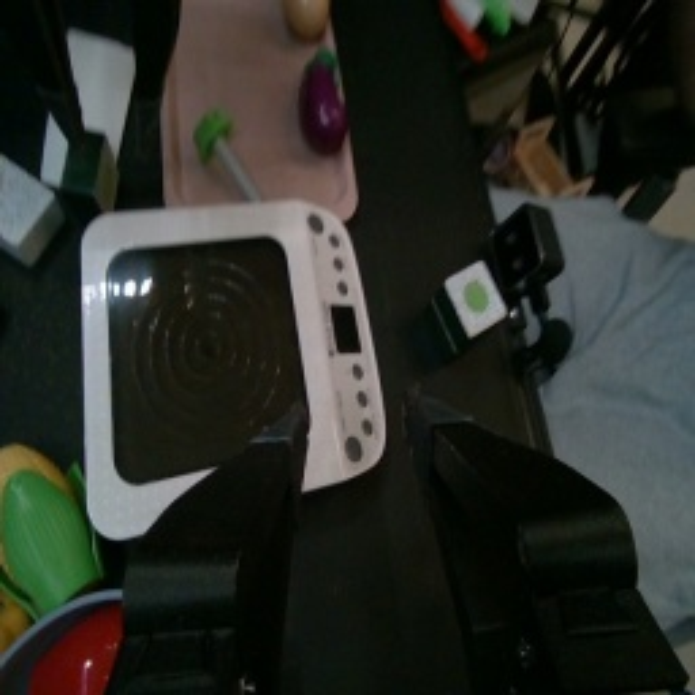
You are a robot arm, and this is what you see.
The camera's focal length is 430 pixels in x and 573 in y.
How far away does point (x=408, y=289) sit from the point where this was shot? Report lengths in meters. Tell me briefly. It's roughly 0.346 metres from the lens.
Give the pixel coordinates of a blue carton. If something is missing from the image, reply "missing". missing
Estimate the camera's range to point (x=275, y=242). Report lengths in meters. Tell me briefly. About 0.283 metres.
